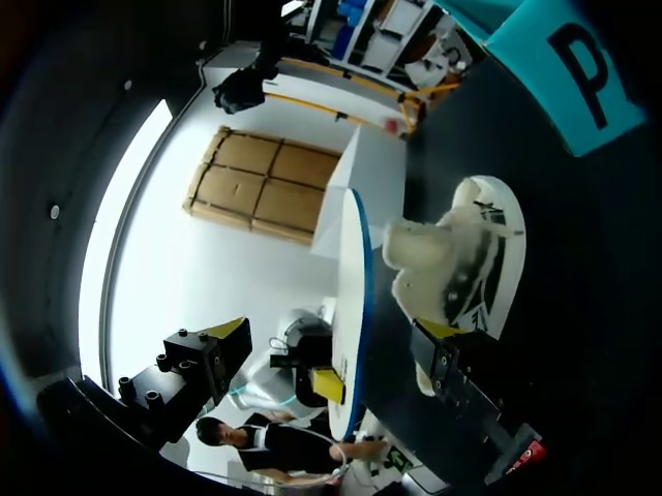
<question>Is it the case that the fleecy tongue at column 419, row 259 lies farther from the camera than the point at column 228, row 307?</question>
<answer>nope</answer>
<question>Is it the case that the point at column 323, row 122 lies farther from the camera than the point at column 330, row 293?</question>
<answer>yep</answer>
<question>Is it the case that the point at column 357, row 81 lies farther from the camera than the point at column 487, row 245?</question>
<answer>yep</answer>
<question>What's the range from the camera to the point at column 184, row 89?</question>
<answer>roughly 151 centimetres</answer>
